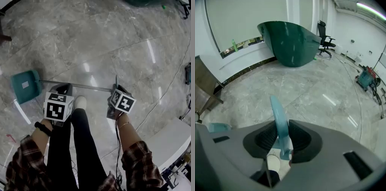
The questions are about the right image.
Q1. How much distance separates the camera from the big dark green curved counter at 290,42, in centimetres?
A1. 53.0

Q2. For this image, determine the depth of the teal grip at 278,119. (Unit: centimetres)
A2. 9.9

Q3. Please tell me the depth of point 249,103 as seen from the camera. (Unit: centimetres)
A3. 53.4

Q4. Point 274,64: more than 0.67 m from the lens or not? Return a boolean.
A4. true

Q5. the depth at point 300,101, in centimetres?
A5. 58.4

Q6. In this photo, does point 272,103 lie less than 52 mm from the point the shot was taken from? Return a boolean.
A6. false

